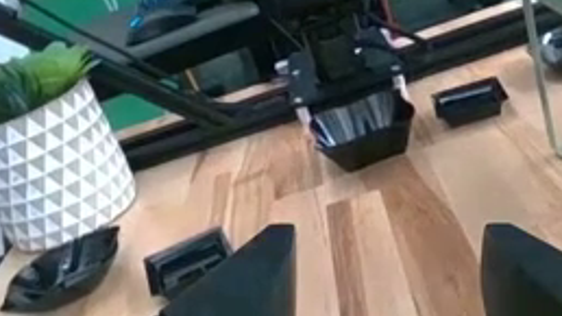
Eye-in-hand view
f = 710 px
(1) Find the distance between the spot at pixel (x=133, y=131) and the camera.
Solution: Around 85.6 centimetres.
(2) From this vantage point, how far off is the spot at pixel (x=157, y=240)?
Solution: Maybe 60.5 centimetres.
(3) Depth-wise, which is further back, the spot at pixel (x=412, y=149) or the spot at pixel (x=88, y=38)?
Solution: That's the spot at pixel (x=88, y=38).
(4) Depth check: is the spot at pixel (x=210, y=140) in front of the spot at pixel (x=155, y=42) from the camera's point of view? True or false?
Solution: true
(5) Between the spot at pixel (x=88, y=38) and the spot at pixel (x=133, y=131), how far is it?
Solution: Around 12.3 centimetres.
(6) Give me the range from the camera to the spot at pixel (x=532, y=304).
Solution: It's roughly 8.3 centimetres from the lens.
